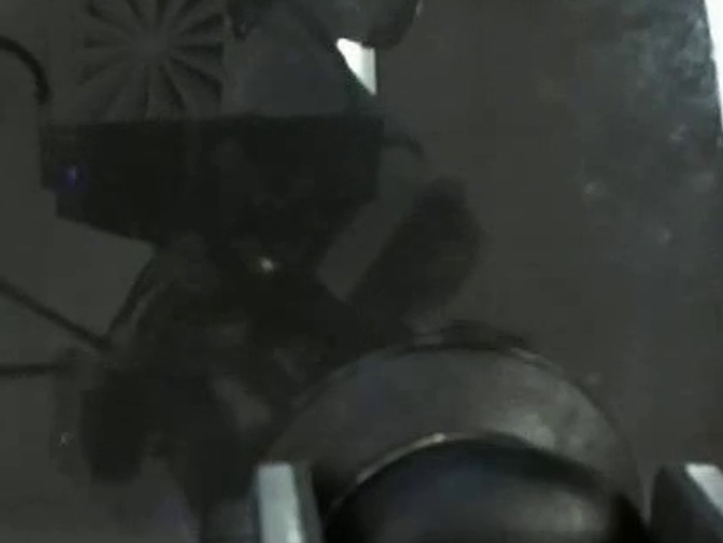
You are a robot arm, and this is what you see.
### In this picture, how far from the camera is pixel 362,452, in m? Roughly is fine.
About 0.17 m.

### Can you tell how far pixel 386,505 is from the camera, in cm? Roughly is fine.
About 16 cm.

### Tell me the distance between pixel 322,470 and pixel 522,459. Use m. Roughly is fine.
About 0.03 m.

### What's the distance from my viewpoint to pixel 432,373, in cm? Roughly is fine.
About 19 cm.

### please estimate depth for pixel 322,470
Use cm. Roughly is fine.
About 18 cm.

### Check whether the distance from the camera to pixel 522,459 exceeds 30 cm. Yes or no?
No.

